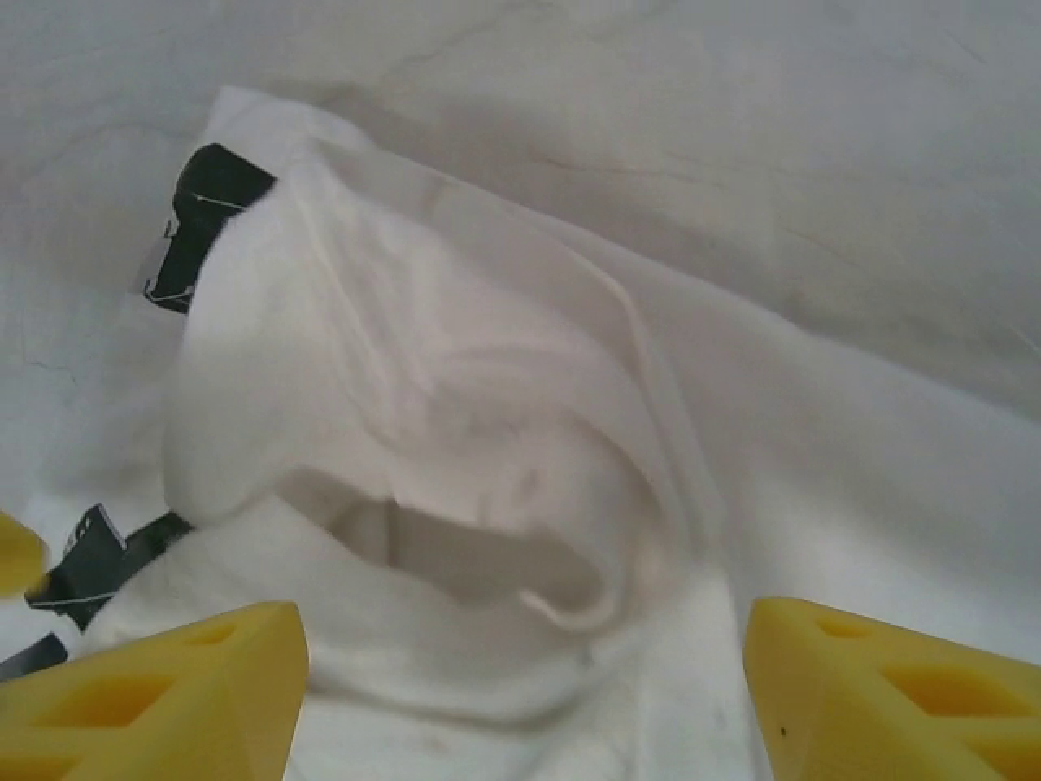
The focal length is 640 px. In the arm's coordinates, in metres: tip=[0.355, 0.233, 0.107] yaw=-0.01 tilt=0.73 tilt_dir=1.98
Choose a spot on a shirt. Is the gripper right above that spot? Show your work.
Shirt: pixel (472, 472)
Spot straight below the gripper: (638, 578)
Offset right in the image ≈ -0.031 m
Offset up in the image ≈ 0.028 m
Image right, in the arm's axes = (cos(yaw), sin(yaw)) = (cos(-0.01), sin(-0.01)) = (1.000, -0.010)
Image up, in the arm's axes = (-sin(yaw), cos(yaw)) = (0.010, 1.000)
Move = offset right * image right + offset up * image up = -0.031 * (1.000, -0.010) + 0.028 * (0.010, 1.000) = (-0.031, 0.028) m
New position = tip + move = (0.355, 0.233) + (-0.031, 0.028) = (0.324, 0.261) m
Distance to move = sqrt((-0.031)^2 + 0.028^2) = 0.042 m
Lined up (within 0.02 m)? 0.042 >= 0.02, so no
